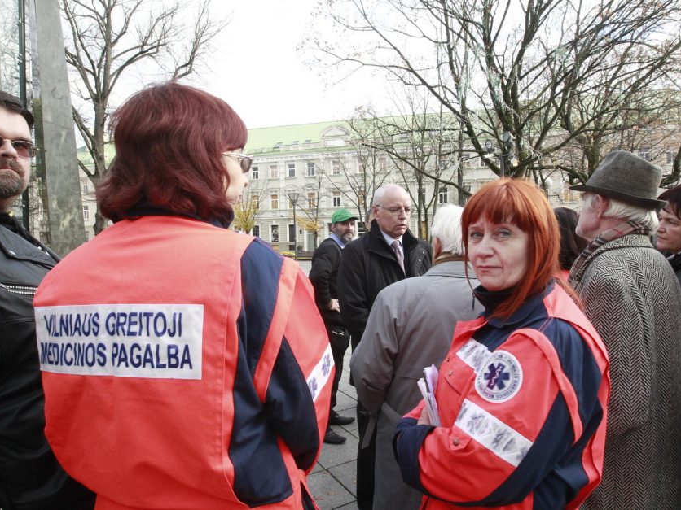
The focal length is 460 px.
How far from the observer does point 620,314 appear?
1.76 m

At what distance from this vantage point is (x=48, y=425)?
1252 mm

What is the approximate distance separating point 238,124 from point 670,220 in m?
2.99

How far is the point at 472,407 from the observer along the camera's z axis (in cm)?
123

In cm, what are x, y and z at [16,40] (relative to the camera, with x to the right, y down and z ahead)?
(-290, -193, 418)

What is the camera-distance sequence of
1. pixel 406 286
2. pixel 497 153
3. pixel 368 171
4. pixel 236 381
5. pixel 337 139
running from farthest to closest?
pixel 337 139, pixel 368 171, pixel 497 153, pixel 406 286, pixel 236 381

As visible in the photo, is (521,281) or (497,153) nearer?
(521,281)

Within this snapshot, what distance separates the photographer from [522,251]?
4.71 feet

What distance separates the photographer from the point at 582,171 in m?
13.6

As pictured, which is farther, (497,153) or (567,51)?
(497,153)

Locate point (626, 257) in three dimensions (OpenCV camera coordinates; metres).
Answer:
(1.19, 0.01, 1.90)

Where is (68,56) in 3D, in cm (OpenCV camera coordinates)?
(-959, -702, 1644)

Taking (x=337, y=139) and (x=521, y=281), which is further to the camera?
(x=337, y=139)

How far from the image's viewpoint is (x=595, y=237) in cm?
222

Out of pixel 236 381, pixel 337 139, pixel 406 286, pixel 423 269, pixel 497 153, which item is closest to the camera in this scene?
pixel 236 381

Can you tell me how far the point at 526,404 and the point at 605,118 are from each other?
14235 mm

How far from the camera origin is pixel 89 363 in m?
1.17

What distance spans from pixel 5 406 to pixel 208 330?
93 centimetres

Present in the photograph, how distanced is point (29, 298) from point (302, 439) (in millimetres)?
1073

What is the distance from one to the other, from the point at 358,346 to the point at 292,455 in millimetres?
1193

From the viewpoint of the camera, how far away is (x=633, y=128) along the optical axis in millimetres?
11535

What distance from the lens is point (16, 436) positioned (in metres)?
1.48

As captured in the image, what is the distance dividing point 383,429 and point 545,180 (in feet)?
40.7
